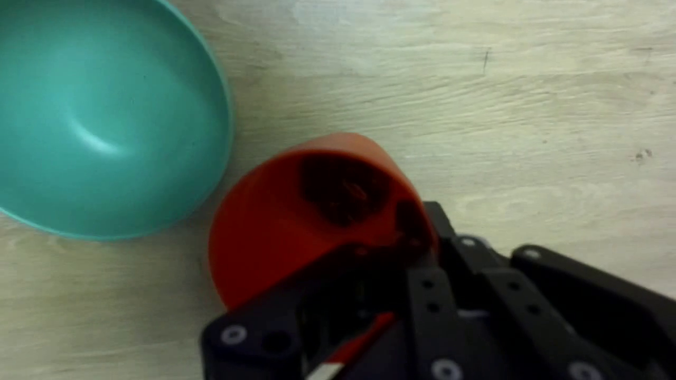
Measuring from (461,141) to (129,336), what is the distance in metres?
0.329

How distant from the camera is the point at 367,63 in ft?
0.934

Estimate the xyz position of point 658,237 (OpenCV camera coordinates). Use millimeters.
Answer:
(344, 50, 421)

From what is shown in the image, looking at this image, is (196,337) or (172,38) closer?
(172,38)

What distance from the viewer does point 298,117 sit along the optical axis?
29.0cm

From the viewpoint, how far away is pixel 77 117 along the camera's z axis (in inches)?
9.87

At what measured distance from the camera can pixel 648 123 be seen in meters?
0.359

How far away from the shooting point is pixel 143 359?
0.347m

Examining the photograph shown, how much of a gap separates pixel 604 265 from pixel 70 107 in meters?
0.509

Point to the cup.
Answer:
[259,221]

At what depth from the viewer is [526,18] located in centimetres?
29.6

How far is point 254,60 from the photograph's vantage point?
26.8 centimetres

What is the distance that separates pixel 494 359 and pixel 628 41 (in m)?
0.354

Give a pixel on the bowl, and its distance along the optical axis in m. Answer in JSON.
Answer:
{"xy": [105, 184], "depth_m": 0.257}

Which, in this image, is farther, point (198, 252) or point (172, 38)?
point (198, 252)

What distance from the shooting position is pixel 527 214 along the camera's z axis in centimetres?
37.2

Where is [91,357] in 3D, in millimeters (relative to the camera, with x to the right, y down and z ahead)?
(-214, 143, 334)

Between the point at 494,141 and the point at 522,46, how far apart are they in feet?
0.254

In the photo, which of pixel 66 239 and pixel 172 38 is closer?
pixel 172 38
